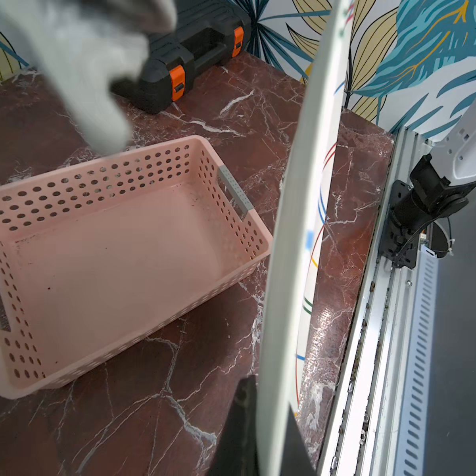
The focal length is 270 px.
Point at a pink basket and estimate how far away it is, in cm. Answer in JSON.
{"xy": [110, 242], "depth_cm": 38.0}
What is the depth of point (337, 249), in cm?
48.0
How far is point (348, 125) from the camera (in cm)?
66.8
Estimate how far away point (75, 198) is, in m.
0.36
